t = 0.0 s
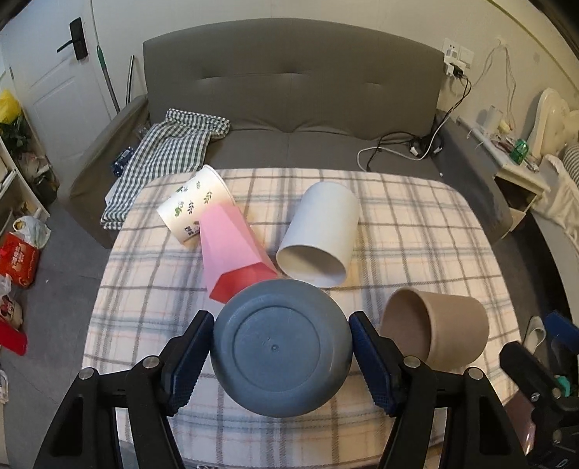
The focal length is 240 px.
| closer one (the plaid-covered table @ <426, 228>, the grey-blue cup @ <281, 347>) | grey-blue cup |
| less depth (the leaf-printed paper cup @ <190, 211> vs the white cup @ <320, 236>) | white cup |
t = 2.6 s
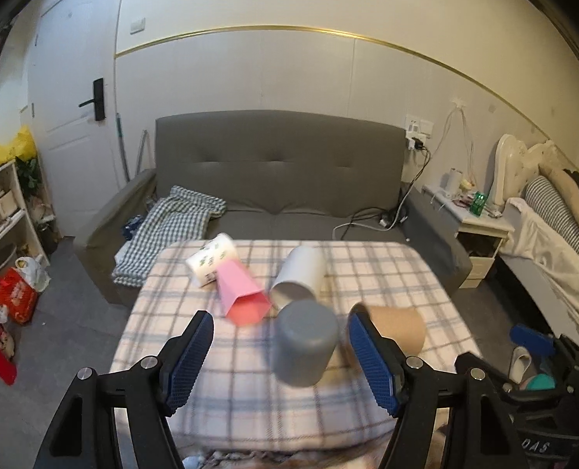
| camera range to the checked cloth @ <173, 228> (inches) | 31.0 |
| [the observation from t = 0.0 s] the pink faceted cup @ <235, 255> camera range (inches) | 7.8 |
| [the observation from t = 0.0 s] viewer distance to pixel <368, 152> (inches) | 30.2 |
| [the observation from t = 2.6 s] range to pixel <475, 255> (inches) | 40.3 |
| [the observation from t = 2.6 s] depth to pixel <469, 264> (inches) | 24.9 |
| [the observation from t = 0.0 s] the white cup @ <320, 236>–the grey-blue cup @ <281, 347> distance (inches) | 5.0 |
